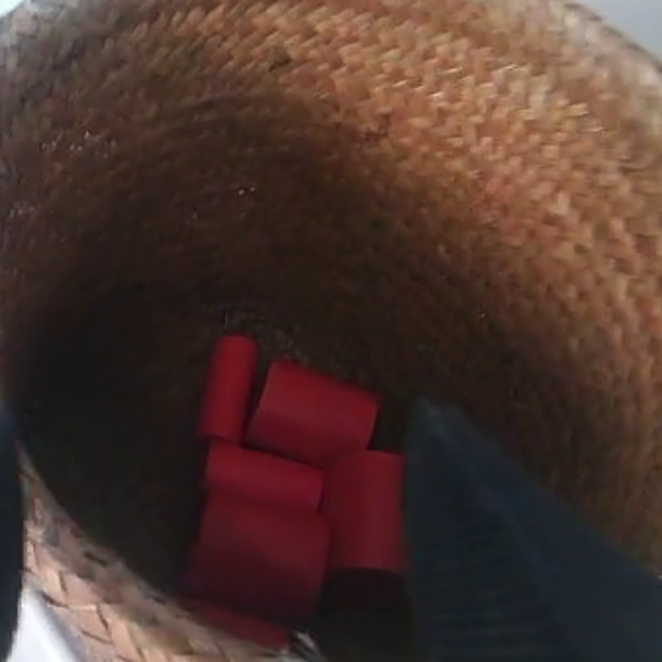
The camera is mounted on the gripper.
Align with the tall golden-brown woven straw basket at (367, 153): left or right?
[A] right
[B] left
A
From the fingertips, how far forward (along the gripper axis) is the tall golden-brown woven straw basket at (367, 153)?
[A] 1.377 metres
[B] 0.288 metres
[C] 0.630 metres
B
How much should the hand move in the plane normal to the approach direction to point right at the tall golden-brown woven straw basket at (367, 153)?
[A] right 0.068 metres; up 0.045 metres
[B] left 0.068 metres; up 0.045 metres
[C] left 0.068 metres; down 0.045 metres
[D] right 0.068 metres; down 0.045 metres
D
